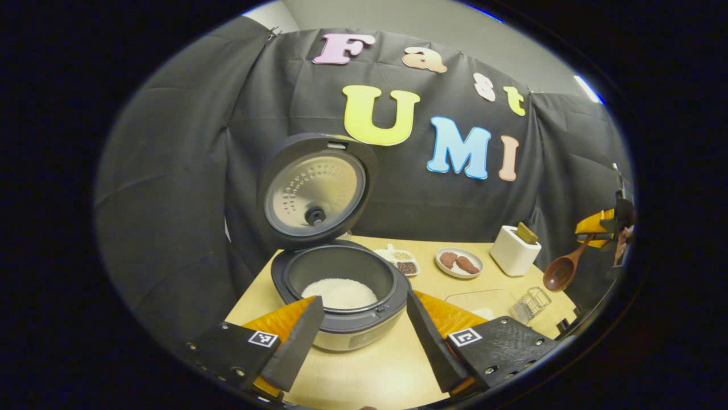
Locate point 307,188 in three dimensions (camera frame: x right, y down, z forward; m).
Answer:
(-0.113, -0.048, 0.345)

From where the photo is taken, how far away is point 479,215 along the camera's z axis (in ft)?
2.931

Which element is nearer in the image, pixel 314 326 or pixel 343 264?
pixel 314 326

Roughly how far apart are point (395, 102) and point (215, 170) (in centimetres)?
88.5

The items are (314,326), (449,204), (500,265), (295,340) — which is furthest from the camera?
(449,204)

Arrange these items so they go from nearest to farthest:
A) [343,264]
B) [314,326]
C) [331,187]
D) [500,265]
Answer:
[314,326] → [331,187] → [343,264] → [500,265]

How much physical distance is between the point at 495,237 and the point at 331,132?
46.07 inches

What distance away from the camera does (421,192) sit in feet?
2.699

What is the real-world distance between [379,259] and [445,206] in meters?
0.611

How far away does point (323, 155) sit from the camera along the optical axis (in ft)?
0.979

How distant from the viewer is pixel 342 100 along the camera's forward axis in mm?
679

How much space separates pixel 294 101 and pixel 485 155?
3.341ft

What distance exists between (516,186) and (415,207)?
0.746m

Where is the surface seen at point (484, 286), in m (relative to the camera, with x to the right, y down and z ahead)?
(0.453, 0.324, 0.519)

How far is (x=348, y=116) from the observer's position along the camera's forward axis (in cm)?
70.1

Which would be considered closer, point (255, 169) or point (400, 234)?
point (255, 169)

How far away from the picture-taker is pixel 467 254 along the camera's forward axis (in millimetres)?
709

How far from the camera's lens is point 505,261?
23.80 inches

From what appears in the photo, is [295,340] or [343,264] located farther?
[343,264]

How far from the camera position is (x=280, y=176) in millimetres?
276

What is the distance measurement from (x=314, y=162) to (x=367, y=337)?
0.359 metres

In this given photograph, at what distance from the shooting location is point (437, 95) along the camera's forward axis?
68.8 centimetres

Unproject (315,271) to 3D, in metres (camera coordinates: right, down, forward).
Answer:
(-0.119, 0.168, 0.407)
